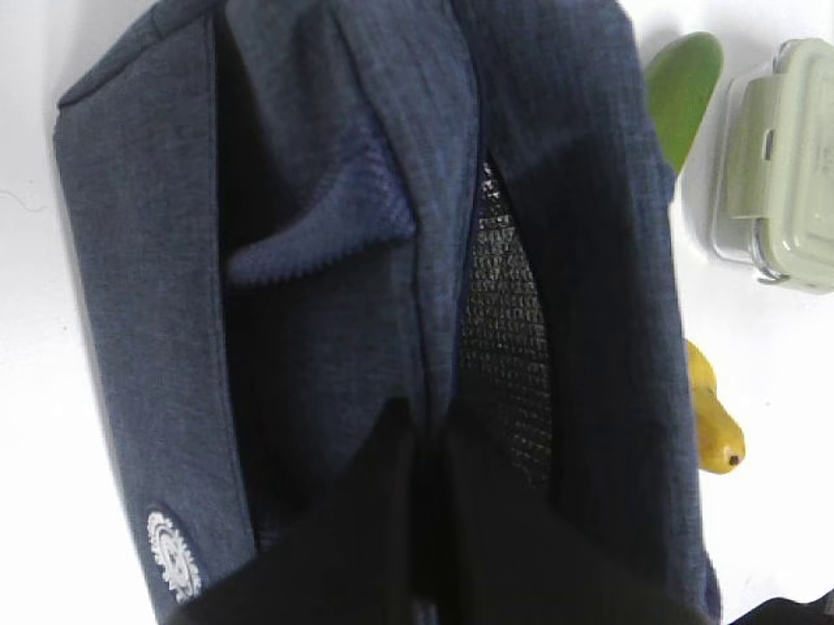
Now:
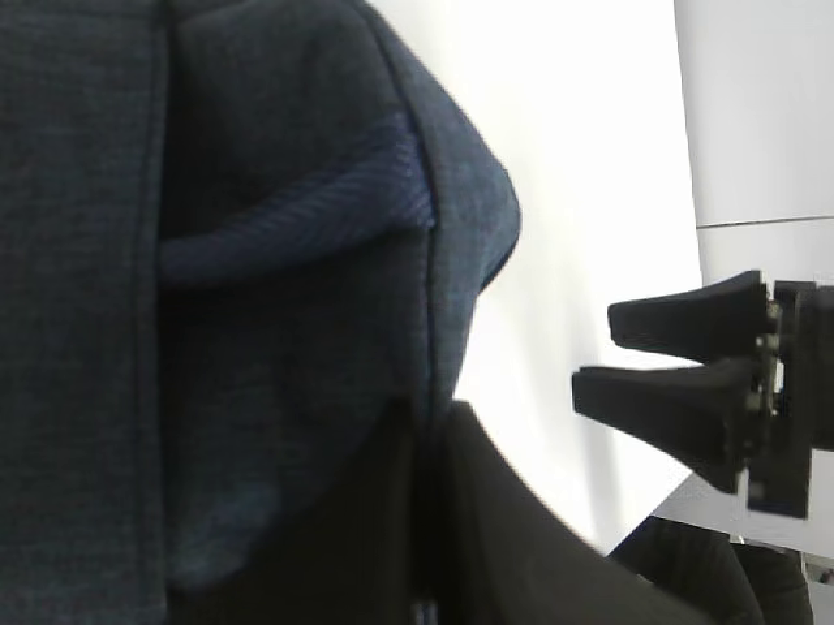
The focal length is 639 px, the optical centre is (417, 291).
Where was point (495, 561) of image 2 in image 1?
on the gripper
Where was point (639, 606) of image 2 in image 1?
on the gripper
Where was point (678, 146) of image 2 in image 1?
out of view
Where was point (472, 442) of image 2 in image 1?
on the gripper
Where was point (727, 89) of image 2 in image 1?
out of view
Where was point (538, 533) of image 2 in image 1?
on the gripper
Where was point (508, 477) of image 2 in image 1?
on the gripper
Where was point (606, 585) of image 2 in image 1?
on the gripper
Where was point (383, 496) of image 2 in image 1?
on the gripper
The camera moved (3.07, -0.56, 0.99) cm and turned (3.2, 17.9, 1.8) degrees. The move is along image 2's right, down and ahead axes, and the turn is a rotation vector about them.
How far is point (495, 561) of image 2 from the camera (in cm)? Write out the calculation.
Match in image 1: it moves with the camera, so can't triangulate
Estimated depth ≈ 6.7 cm
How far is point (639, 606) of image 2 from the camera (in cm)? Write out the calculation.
Match in image 1: it moves with the camera, so can't triangulate
Estimated depth ≈ 5.8 cm
